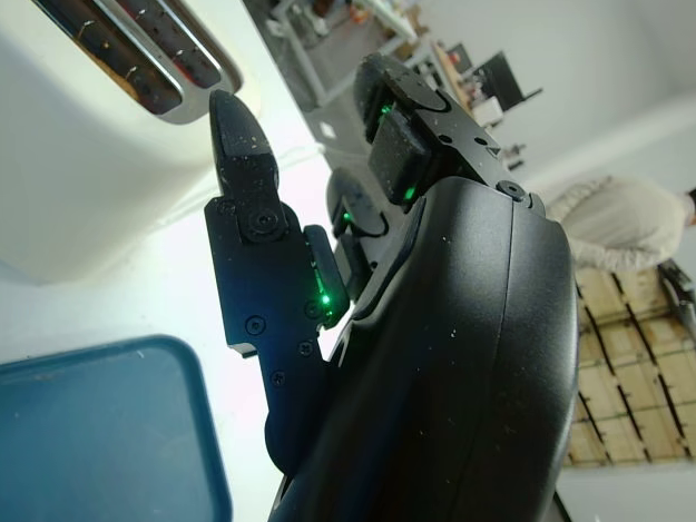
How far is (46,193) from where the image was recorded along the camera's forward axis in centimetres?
15.1

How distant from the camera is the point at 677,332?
7.422 feet

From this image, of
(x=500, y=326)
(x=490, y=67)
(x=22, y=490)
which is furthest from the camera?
(x=490, y=67)

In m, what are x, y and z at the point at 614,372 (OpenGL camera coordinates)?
(1.928, -0.807, -2.468)

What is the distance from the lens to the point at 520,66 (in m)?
2.96

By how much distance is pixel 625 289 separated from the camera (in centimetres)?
243.3

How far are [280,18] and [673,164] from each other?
3.12 m

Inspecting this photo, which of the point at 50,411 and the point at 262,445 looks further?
the point at 262,445

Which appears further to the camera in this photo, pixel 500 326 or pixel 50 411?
pixel 50 411

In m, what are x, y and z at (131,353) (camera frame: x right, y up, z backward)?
(-0.158, -0.068, -0.241)

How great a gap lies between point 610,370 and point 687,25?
260.0 cm

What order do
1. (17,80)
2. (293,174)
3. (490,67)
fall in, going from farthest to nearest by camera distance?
(490,67) → (293,174) → (17,80)

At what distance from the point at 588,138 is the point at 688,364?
1.82 m

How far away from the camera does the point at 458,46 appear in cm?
318.8

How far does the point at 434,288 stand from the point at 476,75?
3730mm

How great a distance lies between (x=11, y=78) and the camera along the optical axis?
11.1cm

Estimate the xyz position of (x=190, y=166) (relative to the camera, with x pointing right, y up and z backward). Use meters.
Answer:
(-0.069, 0.042, -0.144)

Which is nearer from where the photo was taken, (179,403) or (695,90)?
(179,403)

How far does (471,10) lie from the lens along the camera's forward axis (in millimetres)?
3033

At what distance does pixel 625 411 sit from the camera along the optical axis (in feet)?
8.05

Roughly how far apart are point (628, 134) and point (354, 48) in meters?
2.29

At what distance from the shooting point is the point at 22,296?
0.669 feet

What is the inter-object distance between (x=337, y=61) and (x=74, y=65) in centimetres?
304.6
